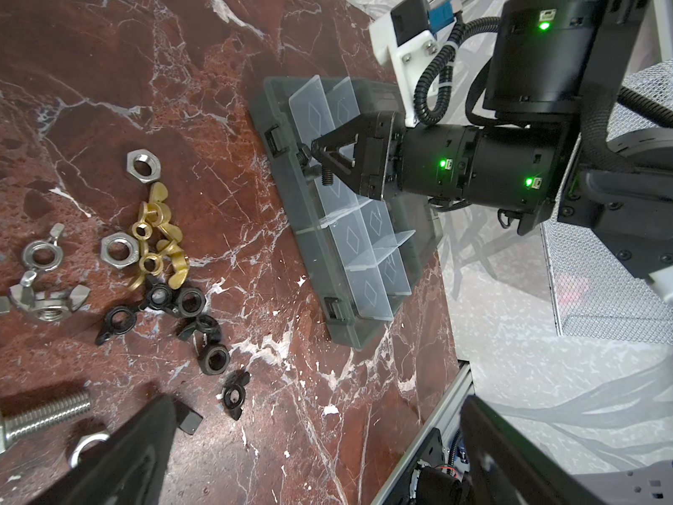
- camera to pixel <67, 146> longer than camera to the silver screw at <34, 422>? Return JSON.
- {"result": true}
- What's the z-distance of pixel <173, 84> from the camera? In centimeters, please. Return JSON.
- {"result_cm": 25.1}
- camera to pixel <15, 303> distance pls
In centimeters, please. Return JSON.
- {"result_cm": 16.5}
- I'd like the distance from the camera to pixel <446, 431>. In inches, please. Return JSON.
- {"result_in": 22.6}
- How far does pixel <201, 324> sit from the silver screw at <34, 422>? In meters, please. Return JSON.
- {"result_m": 0.108}
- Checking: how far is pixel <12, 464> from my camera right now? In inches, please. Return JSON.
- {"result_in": 6.3}
